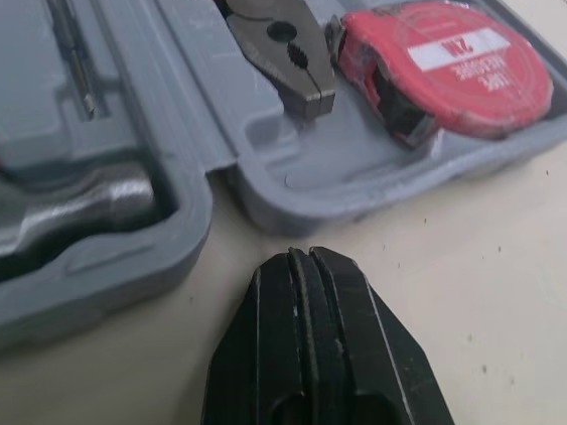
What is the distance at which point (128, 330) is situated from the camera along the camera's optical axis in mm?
82

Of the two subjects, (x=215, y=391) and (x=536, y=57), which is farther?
(x=536, y=57)

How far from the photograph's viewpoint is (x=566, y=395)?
9.4 centimetres

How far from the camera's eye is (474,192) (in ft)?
0.390

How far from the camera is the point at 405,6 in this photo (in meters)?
0.130

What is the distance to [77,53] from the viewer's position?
0.102 metres

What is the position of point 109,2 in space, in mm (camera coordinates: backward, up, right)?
(-105, 56, -46)

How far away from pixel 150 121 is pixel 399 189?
59mm

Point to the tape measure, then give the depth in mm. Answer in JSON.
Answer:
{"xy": [447, 61], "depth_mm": 118}

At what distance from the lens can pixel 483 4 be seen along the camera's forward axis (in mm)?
155

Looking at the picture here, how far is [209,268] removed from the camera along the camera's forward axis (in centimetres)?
9.3

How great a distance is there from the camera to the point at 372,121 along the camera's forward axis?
12.3cm

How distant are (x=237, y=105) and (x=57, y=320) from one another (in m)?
0.059

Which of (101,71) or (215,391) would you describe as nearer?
(215,391)

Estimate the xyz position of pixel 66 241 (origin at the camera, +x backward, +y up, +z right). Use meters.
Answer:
(-0.073, -0.005, -0.041)

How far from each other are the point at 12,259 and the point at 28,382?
26mm

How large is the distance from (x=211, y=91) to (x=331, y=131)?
39 millimetres

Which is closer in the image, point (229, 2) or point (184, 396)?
point (184, 396)
